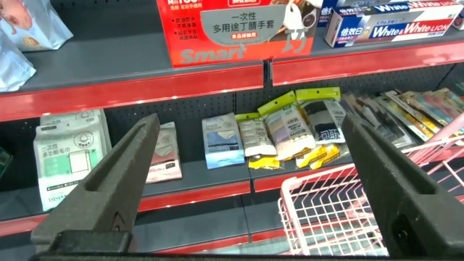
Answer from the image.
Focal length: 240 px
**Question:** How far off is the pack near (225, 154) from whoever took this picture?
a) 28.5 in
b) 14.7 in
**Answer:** a

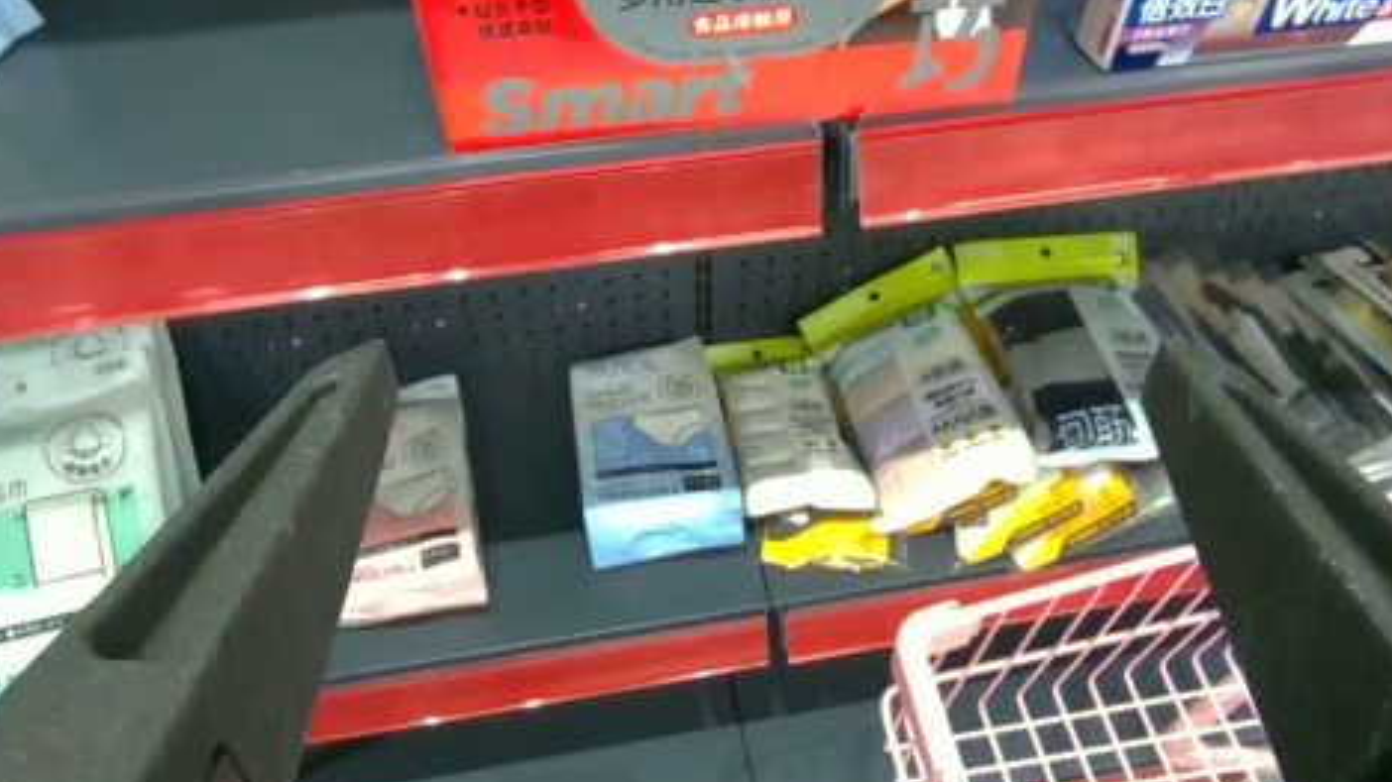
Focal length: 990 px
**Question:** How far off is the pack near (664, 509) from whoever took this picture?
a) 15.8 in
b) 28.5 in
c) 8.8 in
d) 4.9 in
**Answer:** b

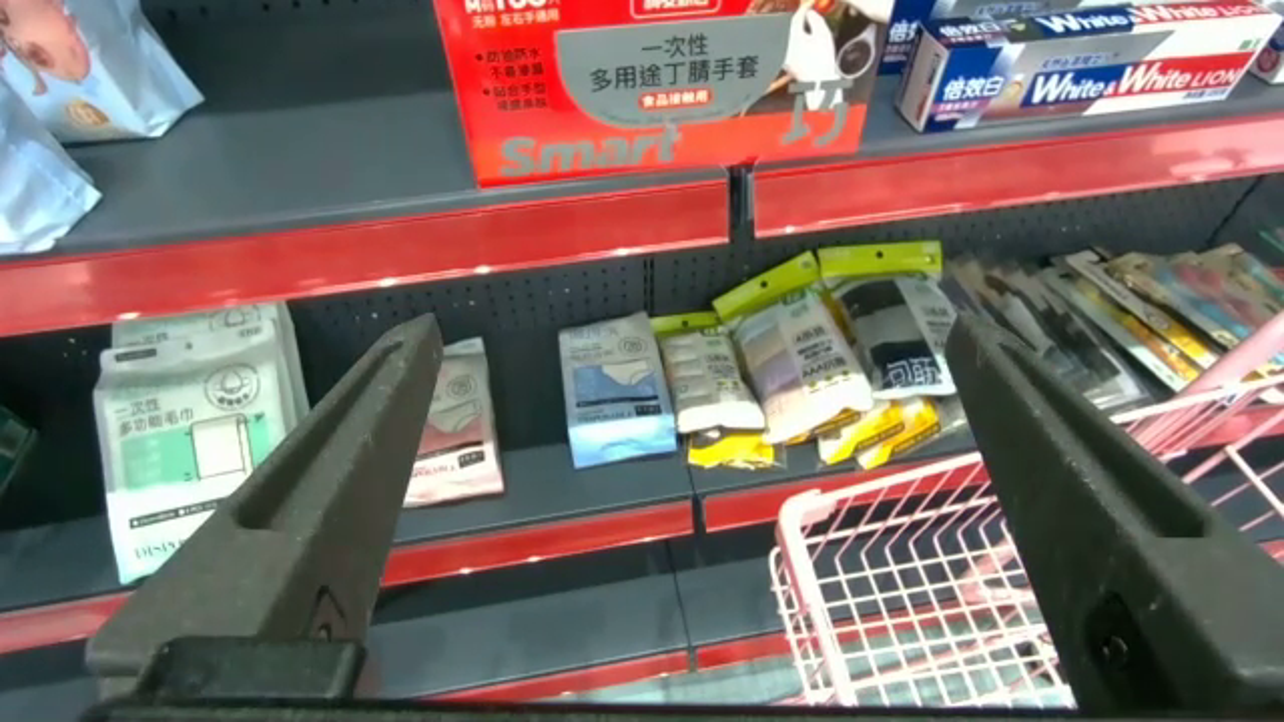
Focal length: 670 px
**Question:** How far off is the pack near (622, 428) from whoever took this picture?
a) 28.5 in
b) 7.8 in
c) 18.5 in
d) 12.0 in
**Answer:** a

